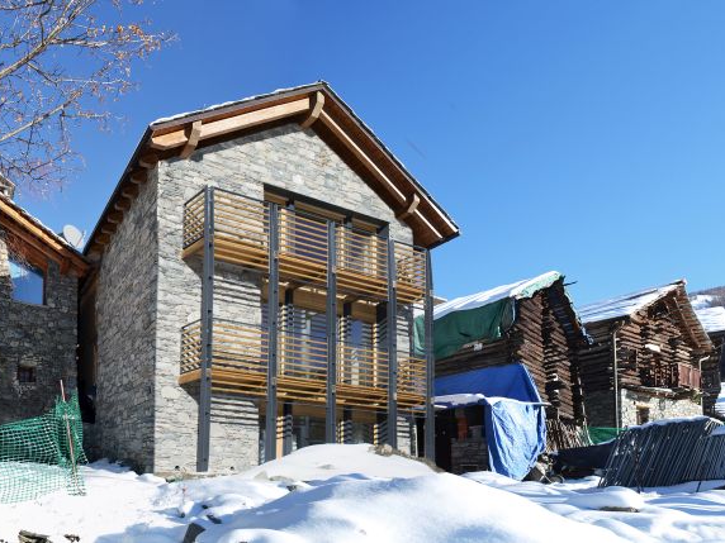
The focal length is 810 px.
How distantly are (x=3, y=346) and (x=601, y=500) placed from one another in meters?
14.8

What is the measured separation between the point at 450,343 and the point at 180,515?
742 inches

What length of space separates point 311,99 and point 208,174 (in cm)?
348

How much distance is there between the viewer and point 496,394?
24.2m

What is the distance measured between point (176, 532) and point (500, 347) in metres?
20.0

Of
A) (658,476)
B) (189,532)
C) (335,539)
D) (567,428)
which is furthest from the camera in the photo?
(567,428)

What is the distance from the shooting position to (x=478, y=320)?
27084mm

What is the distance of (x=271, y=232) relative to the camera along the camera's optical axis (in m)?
17.8

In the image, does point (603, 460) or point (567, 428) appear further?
point (567, 428)

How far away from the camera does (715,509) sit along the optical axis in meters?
10.7

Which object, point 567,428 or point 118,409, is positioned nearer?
point 118,409

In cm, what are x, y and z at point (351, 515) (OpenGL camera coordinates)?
(-9, -210, -696)

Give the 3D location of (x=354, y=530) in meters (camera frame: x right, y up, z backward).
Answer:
(-0.07, -2.15, -6.70)

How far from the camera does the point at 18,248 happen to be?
20127mm

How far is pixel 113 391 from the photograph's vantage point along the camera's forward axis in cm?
1854

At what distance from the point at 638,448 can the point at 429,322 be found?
666 centimetres

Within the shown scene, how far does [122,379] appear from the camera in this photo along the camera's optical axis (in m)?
18.1

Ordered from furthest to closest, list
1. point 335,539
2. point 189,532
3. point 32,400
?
point 32,400
point 189,532
point 335,539

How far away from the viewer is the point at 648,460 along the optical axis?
15.6 m

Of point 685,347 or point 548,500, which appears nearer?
point 548,500

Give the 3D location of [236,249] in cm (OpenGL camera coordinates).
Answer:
(-272, 46, -1745)

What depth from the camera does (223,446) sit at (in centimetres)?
1656

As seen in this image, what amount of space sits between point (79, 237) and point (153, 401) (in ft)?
40.9
